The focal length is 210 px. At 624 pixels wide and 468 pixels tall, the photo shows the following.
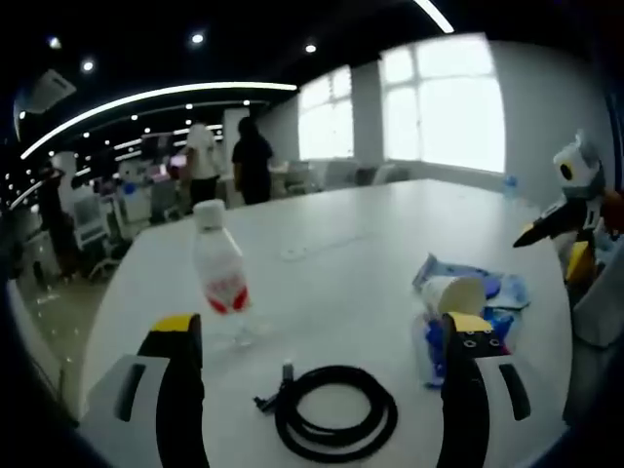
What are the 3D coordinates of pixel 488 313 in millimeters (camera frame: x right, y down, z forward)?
(239, 119, 201)

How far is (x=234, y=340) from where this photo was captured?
0.223 meters

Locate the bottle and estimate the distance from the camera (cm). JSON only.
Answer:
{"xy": [219, 283], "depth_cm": 17.9}

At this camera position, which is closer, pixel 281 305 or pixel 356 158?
pixel 281 305

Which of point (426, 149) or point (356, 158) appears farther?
point (356, 158)

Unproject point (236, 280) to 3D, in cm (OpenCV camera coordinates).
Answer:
(-8.4, 5.1, 19.1)

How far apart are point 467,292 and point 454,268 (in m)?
0.180

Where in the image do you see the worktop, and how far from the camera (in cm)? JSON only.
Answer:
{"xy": [341, 283], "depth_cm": 34.7}

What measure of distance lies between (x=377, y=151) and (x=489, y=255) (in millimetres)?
2791

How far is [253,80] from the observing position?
338.9 cm

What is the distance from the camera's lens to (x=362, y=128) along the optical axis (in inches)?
116.41

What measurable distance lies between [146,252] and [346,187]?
7.900 ft

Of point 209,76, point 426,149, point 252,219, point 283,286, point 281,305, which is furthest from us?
point 209,76

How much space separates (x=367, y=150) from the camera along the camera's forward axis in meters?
3.001

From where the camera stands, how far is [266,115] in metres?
5.484

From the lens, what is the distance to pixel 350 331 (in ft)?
0.788

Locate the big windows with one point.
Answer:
(445, 112)

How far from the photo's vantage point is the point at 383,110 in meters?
2.539

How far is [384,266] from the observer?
392mm

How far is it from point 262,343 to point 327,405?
0.375 ft
